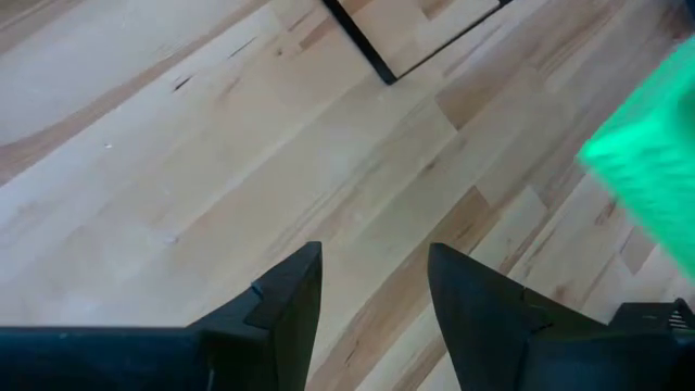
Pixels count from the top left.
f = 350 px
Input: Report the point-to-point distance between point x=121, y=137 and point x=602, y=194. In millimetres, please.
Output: 457
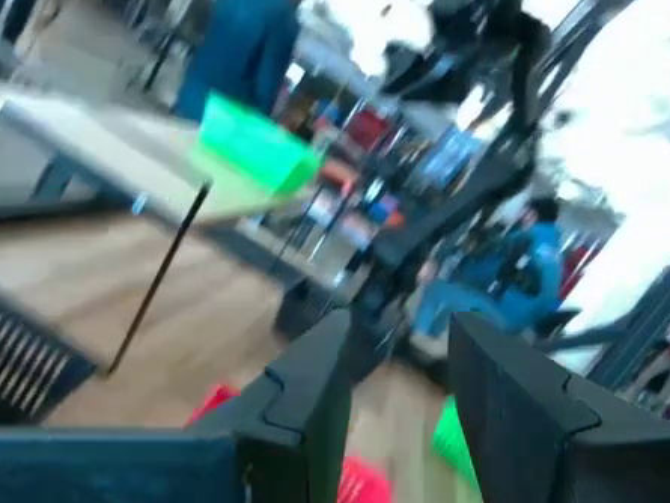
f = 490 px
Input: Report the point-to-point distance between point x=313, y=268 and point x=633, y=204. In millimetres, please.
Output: 2759
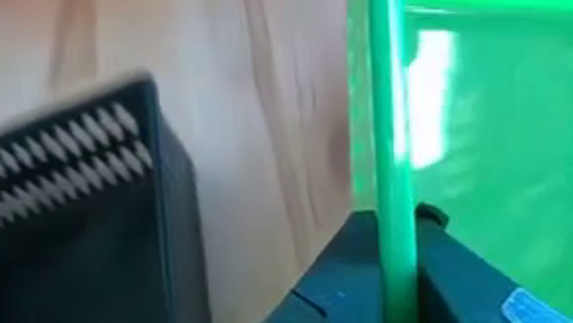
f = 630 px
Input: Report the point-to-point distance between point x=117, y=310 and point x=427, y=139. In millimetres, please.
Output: 157
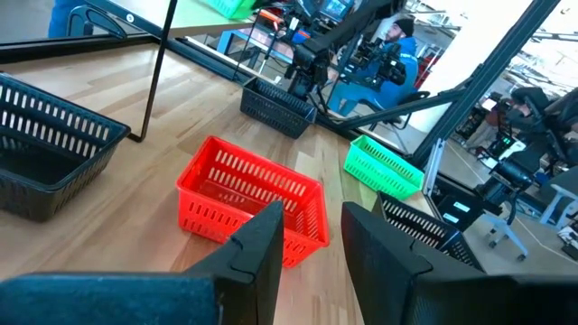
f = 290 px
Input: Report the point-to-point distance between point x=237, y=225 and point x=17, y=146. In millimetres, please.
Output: 228
